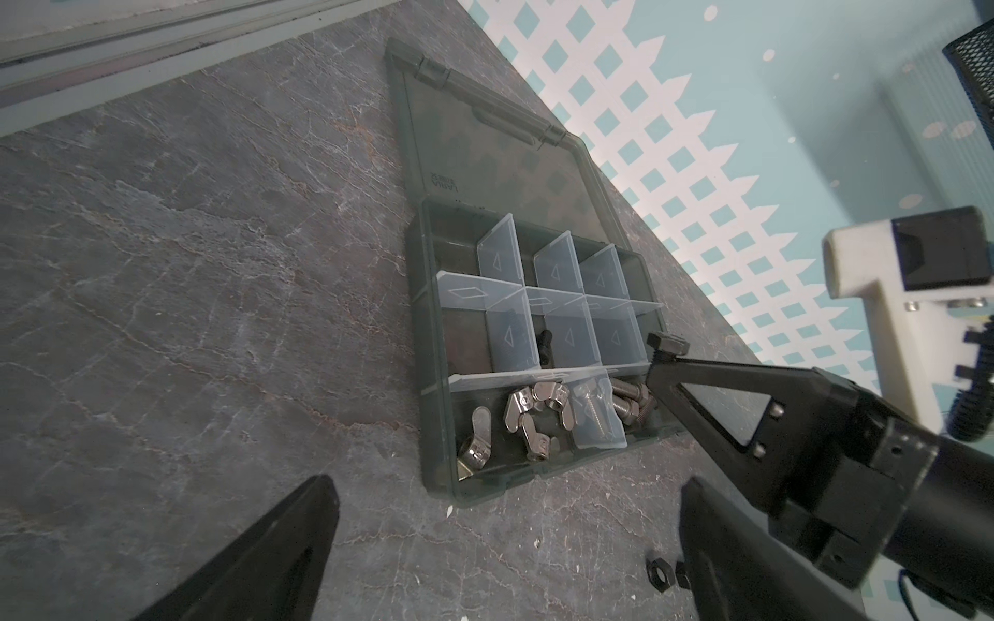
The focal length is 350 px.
From the tips of the fingers, how far forward along the approach axis is the open organizer box at (430, 376)? Answer in a sentence.
Answer: It's 12.0cm.
Sideways move to line up with the open organizer box at (430, 376), please. Tell me briefly.
Answer: 4.5cm to the left or so.
